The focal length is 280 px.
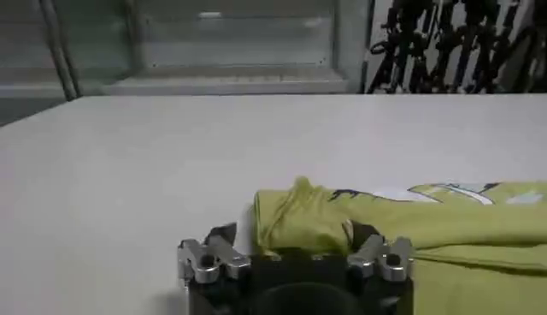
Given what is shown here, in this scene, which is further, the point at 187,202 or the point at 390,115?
the point at 390,115

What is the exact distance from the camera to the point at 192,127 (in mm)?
461

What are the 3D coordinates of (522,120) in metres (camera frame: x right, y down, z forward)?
(0.414, -0.068, 0.466)

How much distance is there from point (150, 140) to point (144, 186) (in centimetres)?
12.8

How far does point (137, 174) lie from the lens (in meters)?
0.334

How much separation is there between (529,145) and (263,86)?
78.7cm

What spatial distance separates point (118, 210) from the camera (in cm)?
27.3

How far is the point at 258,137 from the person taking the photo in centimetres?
42.6

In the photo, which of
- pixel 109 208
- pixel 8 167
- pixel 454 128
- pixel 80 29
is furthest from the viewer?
pixel 80 29

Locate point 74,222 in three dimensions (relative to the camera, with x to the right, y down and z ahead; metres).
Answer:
(-0.185, 0.056, 0.259)

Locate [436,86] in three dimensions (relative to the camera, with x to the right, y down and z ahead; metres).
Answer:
(0.654, -0.303, 1.132)

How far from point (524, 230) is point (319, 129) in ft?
0.909

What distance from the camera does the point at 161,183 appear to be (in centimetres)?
31.6

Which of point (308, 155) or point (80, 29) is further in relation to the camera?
point (80, 29)

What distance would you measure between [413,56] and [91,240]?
112.4cm

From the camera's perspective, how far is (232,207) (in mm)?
276

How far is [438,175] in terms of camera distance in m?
0.319

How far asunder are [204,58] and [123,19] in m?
0.371

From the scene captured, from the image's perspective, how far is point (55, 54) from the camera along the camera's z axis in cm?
85.3

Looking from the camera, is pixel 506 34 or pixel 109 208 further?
pixel 506 34

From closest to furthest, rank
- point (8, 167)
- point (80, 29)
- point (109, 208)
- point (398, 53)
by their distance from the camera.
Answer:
point (109, 208), point (8, 167), point (80, 29), point (398, 53)

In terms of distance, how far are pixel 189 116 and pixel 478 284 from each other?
0.464 metres

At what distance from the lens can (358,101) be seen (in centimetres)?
57.0
